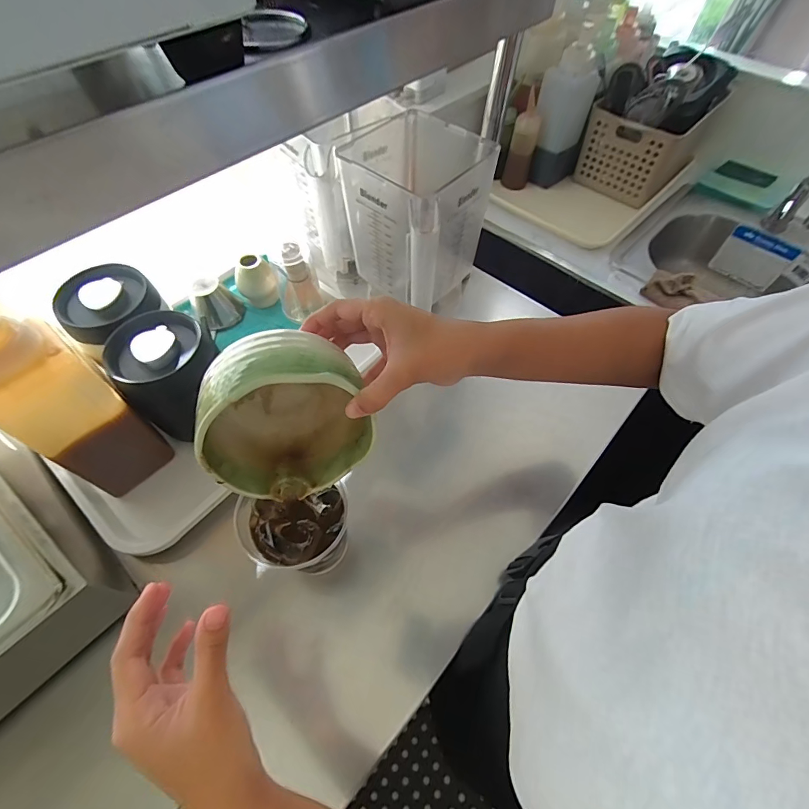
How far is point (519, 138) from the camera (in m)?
0.806
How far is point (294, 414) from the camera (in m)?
0.260
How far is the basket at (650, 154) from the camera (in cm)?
82.7
